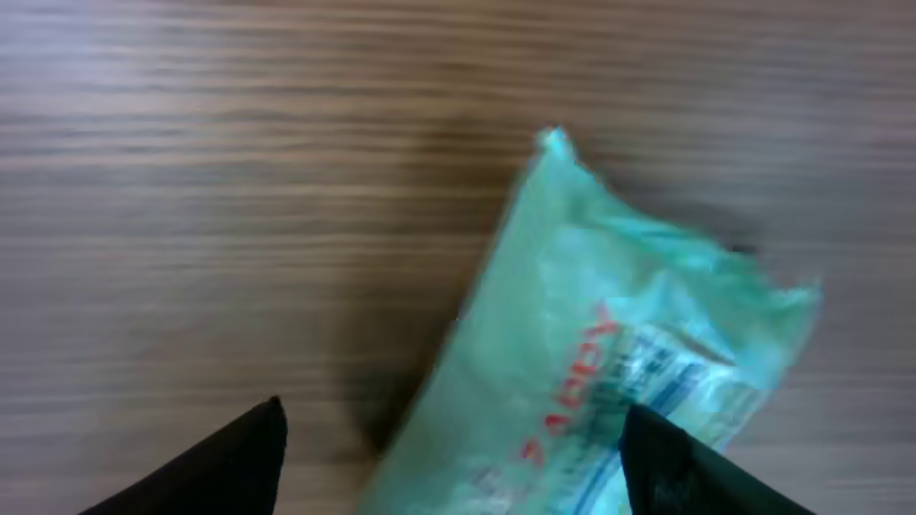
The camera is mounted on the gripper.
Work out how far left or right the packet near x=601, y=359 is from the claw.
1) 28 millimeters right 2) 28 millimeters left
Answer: 1
